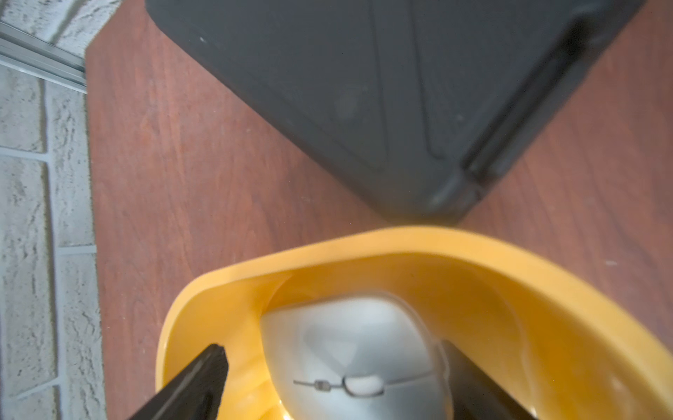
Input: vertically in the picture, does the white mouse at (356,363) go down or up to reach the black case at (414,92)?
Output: up
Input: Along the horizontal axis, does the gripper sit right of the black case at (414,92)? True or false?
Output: False
